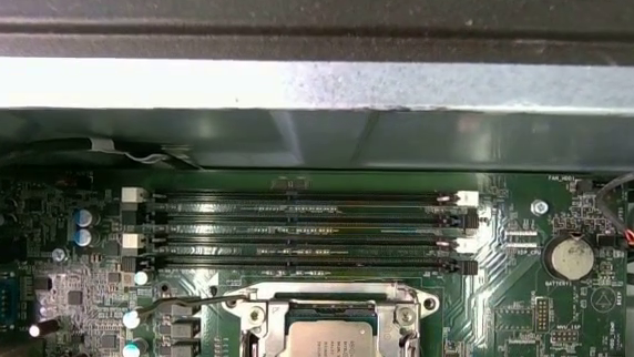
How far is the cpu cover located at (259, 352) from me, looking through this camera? 20.2 cm
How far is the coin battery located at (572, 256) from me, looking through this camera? 20.3 cm
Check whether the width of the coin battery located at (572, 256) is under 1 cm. Nope
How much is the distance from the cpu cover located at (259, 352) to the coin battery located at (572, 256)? 15.2 cm
